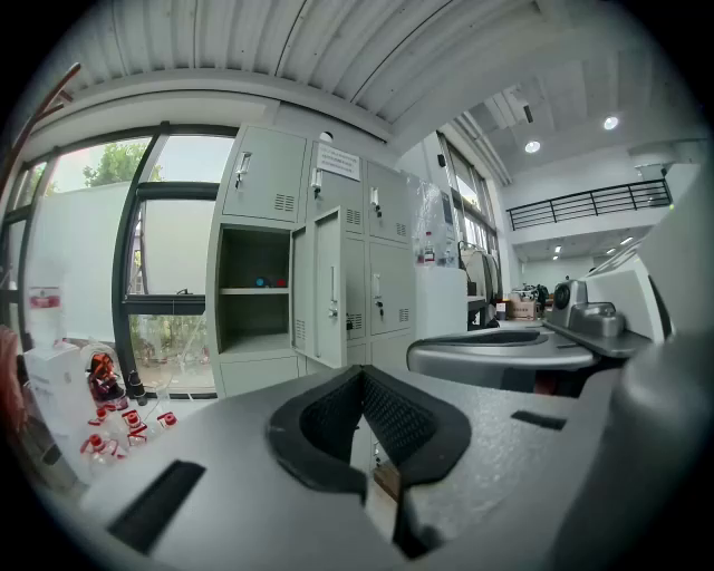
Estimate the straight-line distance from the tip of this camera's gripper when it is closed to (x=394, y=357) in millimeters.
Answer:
772

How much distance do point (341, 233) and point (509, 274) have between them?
568.6 centimetres

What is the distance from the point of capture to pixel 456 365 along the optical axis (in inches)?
2.92

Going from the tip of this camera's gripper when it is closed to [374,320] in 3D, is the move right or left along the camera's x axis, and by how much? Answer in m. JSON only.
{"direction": "right", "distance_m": 0.062}

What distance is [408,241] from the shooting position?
88.3cm

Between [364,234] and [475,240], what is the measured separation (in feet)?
12.088

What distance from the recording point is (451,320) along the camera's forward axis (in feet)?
3.242

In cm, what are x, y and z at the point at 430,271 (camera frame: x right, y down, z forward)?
(39.4, -6.7, 88.6)

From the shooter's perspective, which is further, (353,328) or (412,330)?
(412,330)

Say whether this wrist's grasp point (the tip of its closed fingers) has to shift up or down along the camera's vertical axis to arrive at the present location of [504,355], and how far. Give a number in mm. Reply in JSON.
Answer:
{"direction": "up", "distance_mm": 19}

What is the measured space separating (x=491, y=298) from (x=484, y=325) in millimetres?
567

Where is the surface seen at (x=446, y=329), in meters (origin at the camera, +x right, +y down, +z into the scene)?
(0.547, 0.286, 0.958)

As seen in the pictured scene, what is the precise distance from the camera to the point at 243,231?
520mm

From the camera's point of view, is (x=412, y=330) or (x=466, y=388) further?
(x=412, y=330)

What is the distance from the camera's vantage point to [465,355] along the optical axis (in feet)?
0.241

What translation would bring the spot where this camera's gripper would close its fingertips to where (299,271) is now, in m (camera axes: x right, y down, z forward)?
(-0.208, -0.094, 0.442)

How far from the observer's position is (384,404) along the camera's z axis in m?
0.079

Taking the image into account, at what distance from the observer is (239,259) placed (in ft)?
2.570

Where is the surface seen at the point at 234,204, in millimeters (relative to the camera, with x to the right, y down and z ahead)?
(-415, -266, 462)

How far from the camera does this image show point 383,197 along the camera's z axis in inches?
31.64

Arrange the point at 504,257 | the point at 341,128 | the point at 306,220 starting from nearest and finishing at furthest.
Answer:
the point at 306,220, the point at 341,128, the point at 504,257

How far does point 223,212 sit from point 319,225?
33.5 cm

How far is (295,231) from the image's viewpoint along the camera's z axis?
1.842 ft

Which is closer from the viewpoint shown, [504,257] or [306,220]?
[306,220]

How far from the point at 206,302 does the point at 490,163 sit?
22.611 feet

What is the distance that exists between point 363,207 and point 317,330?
0.569 m

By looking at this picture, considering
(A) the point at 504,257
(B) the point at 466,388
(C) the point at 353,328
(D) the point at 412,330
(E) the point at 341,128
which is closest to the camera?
(B) the point at 466,388
